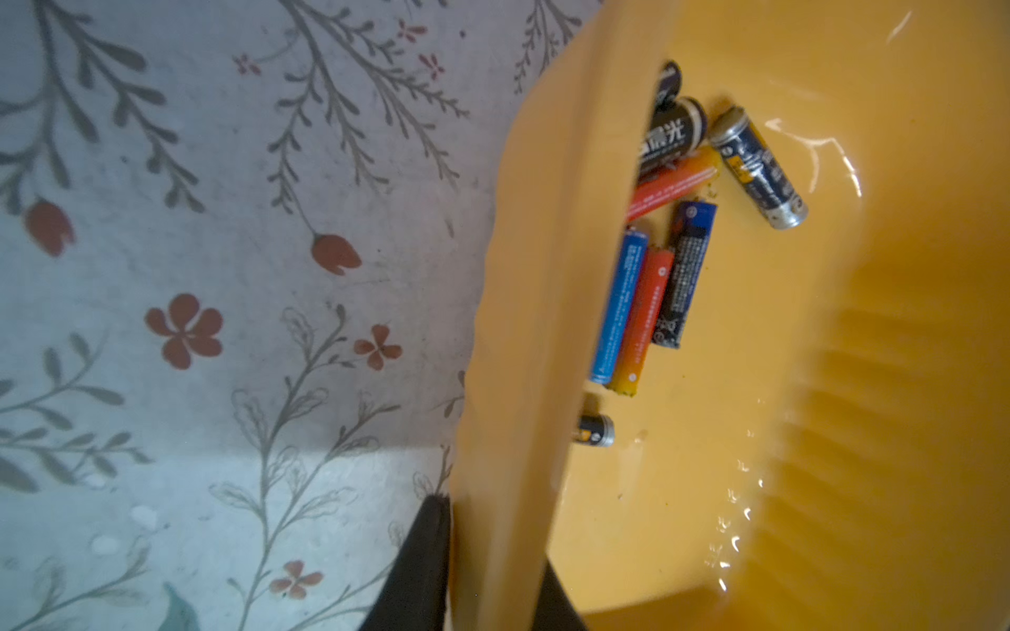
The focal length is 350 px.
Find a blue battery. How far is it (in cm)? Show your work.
Location: (636, 242)
Edges: (598, 382), (638, 232)
Size in the image = √((638 - 598)² + (382 - 232)²) = 155 px
Actual size ≈ 4.4 cm
Distance from the camera = focal length · actual size / size in the image = 350 · 4.4 / 155 = 9.9 cm
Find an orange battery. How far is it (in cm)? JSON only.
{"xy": [657, 266], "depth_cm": 10.8}
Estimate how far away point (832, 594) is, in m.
0.133
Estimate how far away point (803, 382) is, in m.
0.141
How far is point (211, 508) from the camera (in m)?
0.099
